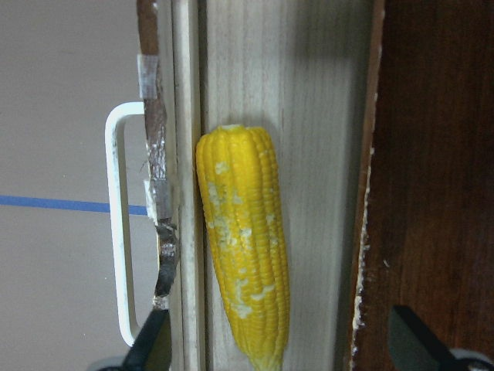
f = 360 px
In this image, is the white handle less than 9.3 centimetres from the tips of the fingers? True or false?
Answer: false
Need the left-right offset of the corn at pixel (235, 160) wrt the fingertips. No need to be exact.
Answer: left: 2 centimetres
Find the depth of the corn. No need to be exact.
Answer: 20 centimetres
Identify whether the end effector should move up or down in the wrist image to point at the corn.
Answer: up
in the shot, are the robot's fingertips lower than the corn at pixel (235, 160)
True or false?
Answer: true
